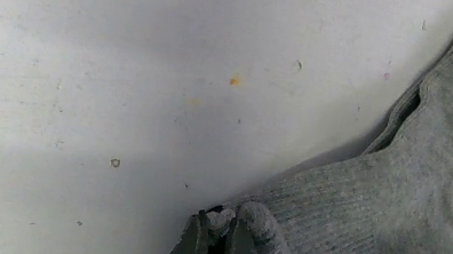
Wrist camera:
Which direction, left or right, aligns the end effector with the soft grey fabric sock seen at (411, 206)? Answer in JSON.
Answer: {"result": "right"}
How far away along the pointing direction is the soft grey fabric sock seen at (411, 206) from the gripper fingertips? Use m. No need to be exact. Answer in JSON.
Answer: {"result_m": 0.03}
